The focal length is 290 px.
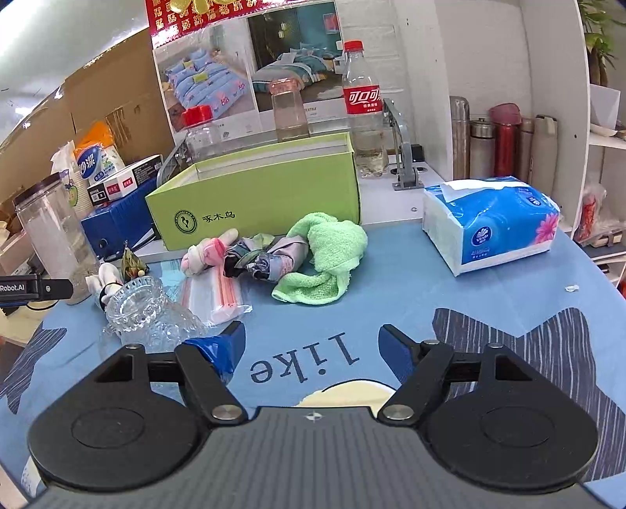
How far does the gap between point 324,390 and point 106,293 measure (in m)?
0.268

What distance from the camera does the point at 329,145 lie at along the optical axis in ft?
1.448

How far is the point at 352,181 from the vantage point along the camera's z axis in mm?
315

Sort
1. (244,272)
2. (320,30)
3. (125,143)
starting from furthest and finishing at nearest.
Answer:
(125,143), (320,30), (244,272)

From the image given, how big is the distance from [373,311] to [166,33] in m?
0.688

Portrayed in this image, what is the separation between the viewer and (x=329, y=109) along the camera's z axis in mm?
551

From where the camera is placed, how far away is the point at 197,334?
0.690ft

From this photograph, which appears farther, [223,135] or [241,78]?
[223,135]

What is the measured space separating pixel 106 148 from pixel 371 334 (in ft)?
2.332

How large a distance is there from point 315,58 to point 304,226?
1.343ft

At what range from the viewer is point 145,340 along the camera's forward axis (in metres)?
0.175

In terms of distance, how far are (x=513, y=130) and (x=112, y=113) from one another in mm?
954

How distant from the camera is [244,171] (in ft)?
1.047

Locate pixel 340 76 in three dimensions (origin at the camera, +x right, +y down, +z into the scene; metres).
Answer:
(0.053, -0.366, 0.512)

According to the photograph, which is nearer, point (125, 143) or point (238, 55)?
point (238, 55)

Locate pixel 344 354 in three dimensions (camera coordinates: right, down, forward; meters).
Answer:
(0.023, 0.076, 0.215)

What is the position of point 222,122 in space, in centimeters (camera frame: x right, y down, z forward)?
(-19.7, -28.5, 55.8)

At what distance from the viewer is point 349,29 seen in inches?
17.99

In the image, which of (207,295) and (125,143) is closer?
(207,295)

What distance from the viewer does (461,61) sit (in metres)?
0.467

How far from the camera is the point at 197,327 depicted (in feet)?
0.709

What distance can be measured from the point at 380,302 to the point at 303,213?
0.146 meters

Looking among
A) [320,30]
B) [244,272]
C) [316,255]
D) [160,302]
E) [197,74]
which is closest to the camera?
[160,302]
